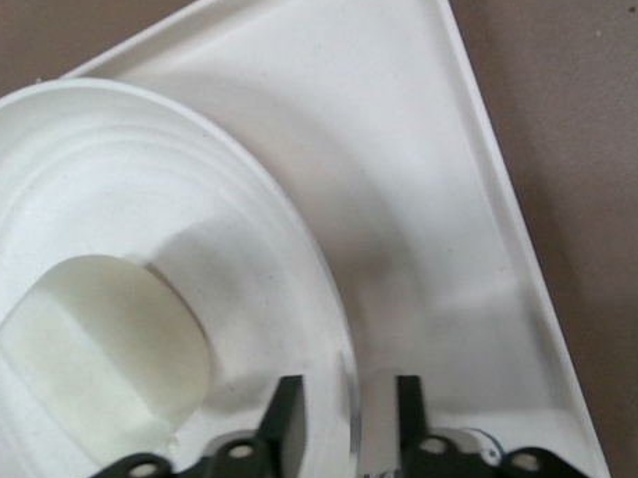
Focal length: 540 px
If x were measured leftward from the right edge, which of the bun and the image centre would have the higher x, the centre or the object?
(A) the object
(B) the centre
A
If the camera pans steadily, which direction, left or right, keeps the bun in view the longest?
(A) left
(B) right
A
